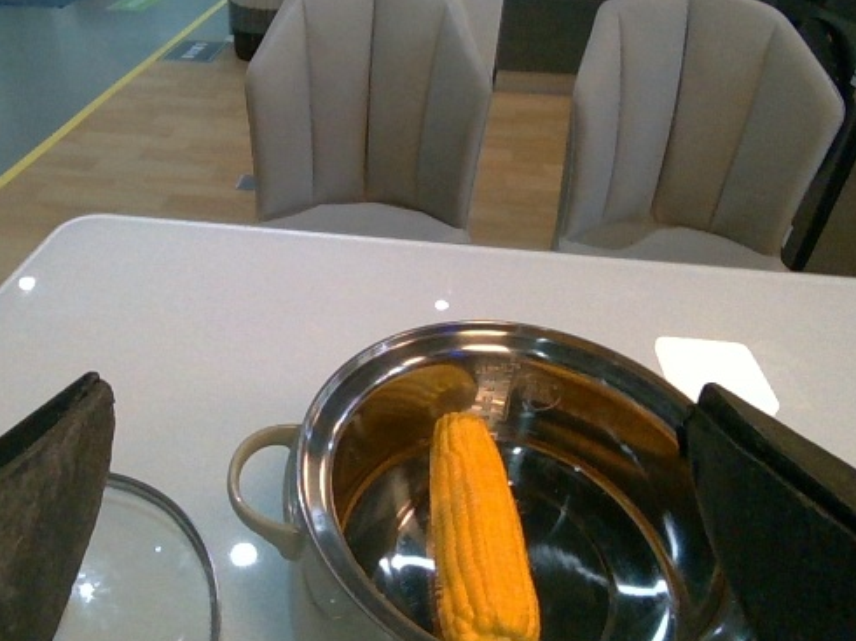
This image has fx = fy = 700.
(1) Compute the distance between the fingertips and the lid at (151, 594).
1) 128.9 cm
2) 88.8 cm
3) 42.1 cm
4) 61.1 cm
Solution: 3
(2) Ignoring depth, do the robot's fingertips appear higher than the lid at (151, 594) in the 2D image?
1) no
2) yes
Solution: 2
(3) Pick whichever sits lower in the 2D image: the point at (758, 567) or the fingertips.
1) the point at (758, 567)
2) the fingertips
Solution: 1
